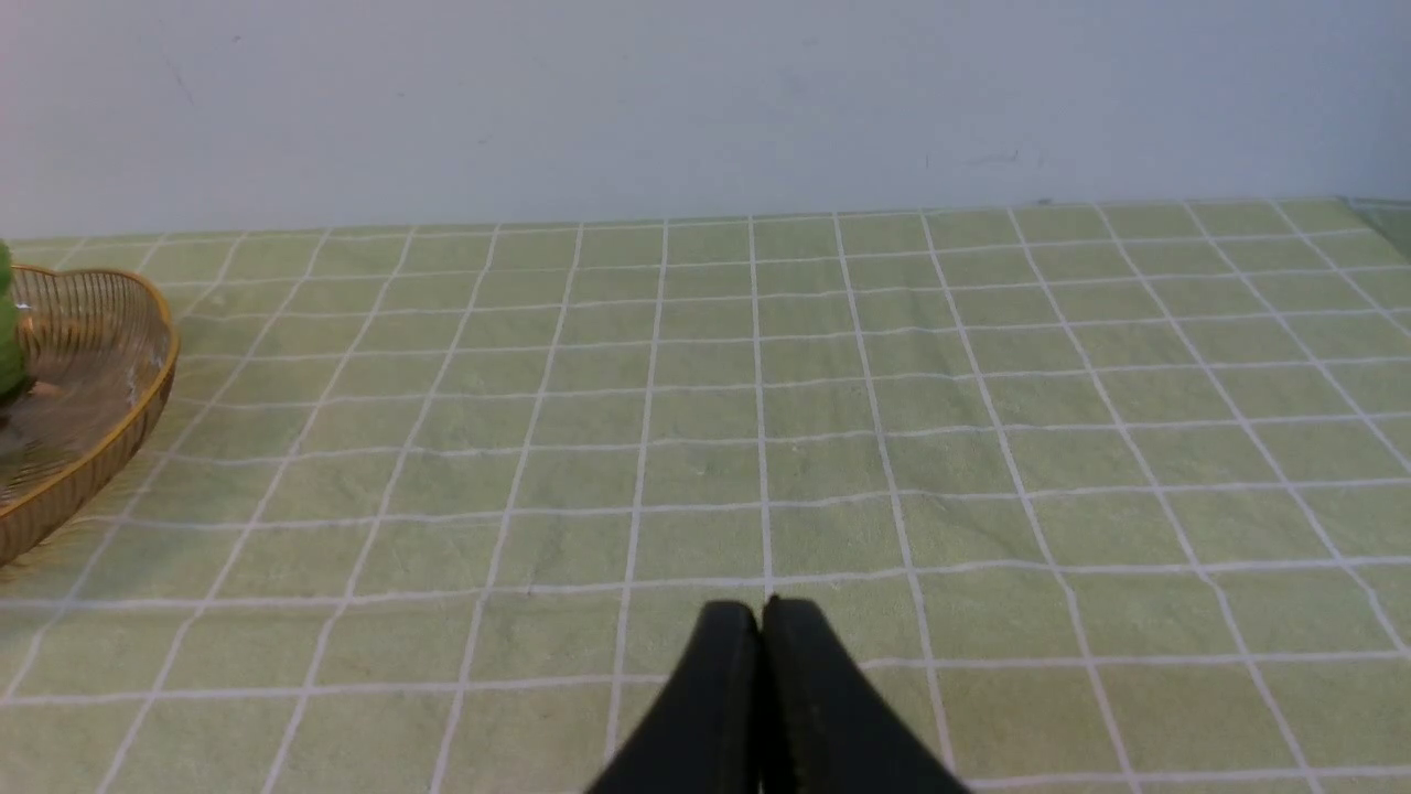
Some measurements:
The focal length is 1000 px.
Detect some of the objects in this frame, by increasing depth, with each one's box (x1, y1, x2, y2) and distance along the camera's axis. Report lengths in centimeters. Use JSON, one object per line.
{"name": "green object", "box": [0, 242, 29, 398], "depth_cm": 43.8}
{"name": "brown wicker basket", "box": [0, 266, 179, 565], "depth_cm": 45.5}

